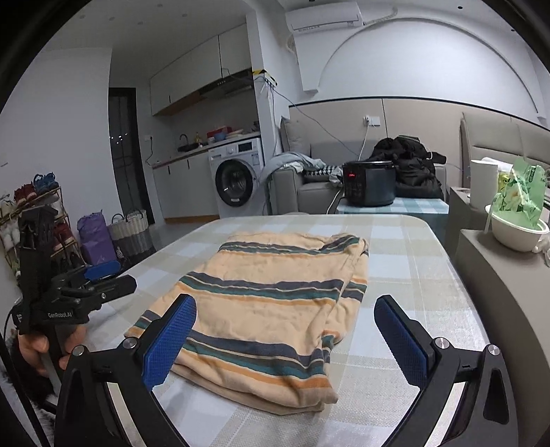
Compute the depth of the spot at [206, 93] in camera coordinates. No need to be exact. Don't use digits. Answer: Two hundred forty-nine centimetres
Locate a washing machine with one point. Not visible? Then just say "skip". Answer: [237, 181]
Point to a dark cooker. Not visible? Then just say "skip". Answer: [370, 183]
